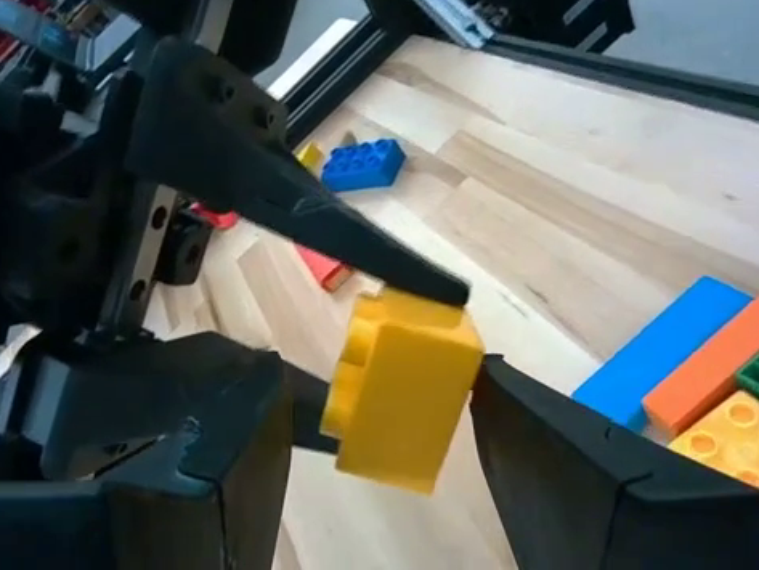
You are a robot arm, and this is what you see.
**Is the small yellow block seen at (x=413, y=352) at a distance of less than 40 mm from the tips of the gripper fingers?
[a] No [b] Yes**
b

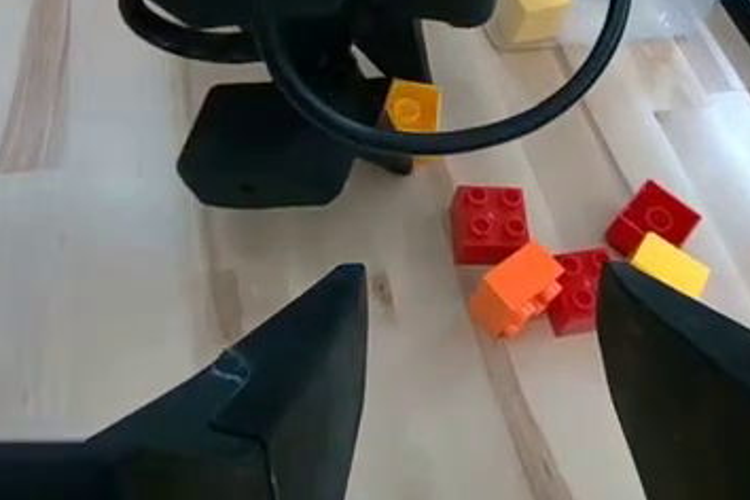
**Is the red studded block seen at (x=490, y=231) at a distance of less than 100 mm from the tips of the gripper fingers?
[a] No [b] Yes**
a

